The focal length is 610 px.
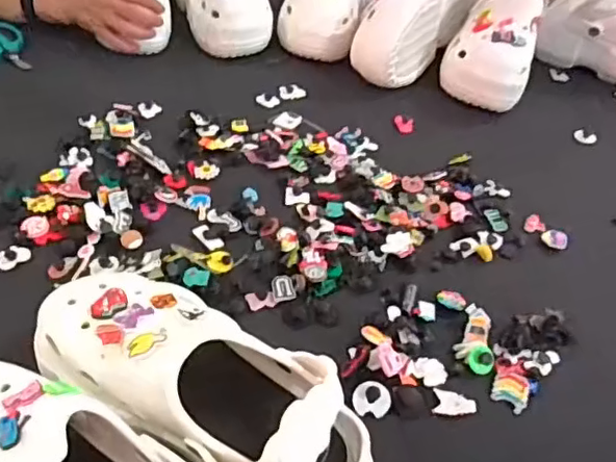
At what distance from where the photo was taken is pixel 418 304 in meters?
0.570

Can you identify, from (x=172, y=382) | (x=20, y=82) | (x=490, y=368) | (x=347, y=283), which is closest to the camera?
(x=172, y=382)

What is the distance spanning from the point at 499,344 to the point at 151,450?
0.323 meters

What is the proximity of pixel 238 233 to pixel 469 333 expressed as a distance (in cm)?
23.8

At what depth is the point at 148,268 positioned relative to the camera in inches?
21.51

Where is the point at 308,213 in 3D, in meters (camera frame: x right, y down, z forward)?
(0.000, -0.017, 0.638)

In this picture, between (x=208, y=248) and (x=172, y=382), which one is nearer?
(x=172, y=382)

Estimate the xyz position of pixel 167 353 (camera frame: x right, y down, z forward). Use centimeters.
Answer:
(-9.1, 7.9, 38.3)

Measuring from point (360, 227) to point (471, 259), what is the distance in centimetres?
11.7

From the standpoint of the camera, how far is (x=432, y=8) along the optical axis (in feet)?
2.798

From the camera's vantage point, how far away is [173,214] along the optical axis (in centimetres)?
62.1

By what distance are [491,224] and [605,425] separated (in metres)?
0.630

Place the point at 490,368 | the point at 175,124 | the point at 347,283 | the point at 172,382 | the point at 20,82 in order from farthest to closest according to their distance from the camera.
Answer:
1. the point at 20,82
2. the point at 175,124
3. the point at 347,283
4. the point at 490,368
5. the point at 172,382

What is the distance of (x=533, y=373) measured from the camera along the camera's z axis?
528mm

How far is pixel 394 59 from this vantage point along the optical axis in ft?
2.672

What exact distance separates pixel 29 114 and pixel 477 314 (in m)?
0.677

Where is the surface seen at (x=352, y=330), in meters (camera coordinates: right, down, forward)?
(0.038, 0.087, 0.534)

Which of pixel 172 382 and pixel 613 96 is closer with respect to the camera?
pixel 172 382

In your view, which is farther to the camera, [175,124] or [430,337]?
[175,124]

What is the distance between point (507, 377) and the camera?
1.717ft

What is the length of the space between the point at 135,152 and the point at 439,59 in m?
0.467

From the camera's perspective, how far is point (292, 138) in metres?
0.736

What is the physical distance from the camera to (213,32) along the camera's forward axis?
33.38 inches
